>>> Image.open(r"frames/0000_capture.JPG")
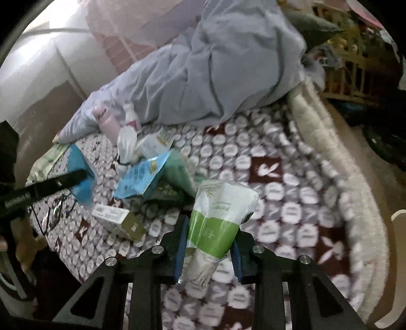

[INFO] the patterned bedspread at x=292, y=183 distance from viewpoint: 191 millimetres
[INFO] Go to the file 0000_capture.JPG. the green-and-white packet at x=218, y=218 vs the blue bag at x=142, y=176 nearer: the green-and-white packet
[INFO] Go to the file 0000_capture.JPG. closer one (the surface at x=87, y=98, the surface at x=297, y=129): the surface at x=297, y=129
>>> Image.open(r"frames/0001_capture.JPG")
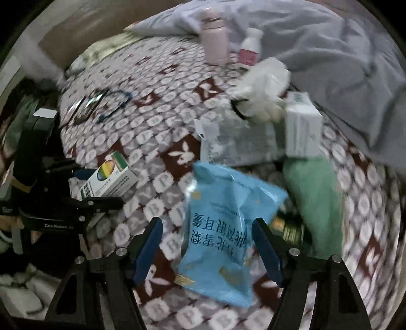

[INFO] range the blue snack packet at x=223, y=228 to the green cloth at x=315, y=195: 88 millimetres
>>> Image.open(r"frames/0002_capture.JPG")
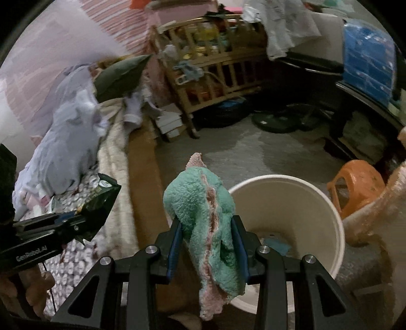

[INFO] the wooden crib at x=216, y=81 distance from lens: 884 millimetres
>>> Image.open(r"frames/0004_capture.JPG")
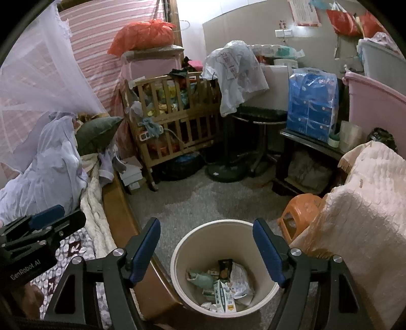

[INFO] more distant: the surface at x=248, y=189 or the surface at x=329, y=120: the surface at x=248, y=189
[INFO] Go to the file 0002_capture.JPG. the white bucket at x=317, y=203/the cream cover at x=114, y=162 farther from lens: the cream cover
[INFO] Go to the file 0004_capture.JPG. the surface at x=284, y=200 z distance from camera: 949 millimetres
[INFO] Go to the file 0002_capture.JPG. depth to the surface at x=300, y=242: 349 millimetres
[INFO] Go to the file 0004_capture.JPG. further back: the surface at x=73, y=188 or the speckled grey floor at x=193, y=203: the speckled grey floor at x=193, y=203
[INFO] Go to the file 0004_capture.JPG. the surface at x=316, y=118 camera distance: 593 millimetres
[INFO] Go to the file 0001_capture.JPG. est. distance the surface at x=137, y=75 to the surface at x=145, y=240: 489 millimetres
